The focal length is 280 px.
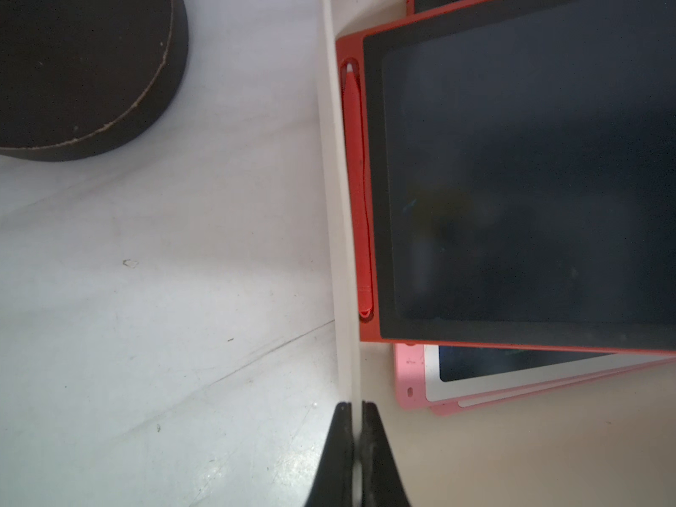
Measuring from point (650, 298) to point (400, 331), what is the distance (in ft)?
0.314

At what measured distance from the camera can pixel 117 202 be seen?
0.458ft

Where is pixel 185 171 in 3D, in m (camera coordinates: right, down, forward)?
(-0.075, -0.038, 0.144)

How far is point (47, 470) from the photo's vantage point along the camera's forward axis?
13.9 centimetres

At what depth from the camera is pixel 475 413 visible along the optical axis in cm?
15.6

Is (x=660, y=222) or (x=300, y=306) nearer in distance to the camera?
(x=660, y=222)

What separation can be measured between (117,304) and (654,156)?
0.756 ft

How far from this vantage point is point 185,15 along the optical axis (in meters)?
0.131

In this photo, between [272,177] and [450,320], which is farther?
[272,177]

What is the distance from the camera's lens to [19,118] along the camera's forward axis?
117 mm

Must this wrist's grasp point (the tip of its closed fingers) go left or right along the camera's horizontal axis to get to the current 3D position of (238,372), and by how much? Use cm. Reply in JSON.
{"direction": "left", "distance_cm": 5.6}

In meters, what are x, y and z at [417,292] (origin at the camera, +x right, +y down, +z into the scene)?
(0.037, 0.017, 0.129)

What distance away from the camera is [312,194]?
0.154 m

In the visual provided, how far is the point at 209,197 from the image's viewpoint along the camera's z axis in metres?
0.146

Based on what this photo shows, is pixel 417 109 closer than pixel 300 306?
Yes

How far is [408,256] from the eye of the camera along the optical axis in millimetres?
129

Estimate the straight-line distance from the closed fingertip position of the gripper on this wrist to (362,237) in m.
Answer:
0.070

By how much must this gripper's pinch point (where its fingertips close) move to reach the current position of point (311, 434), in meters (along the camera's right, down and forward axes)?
(-0.019, 0.044, 0.064)

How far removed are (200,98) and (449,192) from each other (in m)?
0.127

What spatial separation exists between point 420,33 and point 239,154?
0.098m

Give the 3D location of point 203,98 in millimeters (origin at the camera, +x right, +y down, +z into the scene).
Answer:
(-66, -71, 144)

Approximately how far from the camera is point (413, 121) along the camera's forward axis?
0.410 feet

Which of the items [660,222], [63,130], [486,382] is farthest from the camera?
[486,382]

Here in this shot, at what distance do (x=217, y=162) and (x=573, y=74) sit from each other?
6.20 inches

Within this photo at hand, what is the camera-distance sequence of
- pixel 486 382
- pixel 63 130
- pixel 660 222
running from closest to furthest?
pixel 660 222, pixel 63 130, pixel 486 382

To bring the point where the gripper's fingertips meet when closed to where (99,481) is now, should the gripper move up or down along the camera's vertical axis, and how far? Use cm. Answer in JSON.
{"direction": "down", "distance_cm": 5.2}
